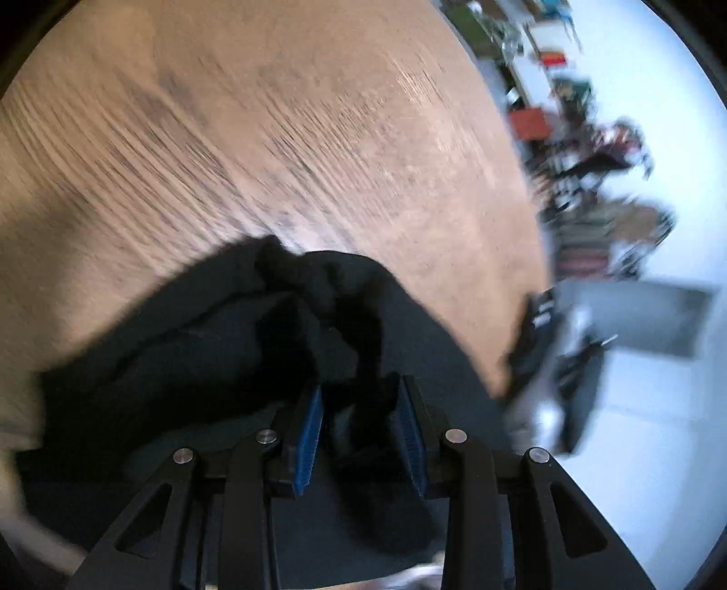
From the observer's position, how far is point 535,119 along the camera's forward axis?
4.580 ft

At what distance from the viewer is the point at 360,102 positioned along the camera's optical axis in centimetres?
31.6

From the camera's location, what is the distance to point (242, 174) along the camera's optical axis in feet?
0.793

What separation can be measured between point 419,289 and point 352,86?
32.7 cm

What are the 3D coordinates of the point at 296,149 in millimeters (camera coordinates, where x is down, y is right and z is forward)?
(-180, -72, 275)

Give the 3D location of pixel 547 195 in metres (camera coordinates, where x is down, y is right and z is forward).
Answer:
(-0.993, 1.622, 1.893)

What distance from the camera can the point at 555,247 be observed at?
100.21 inches

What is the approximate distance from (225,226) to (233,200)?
0.027 metres

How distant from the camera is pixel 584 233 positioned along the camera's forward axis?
7.064 ft

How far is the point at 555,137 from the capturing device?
1.483 metres

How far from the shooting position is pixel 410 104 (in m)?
0.376

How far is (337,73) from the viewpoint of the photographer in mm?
284

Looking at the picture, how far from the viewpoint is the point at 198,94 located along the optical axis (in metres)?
0.188

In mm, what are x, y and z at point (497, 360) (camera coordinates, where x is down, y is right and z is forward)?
(126, 344, 641)
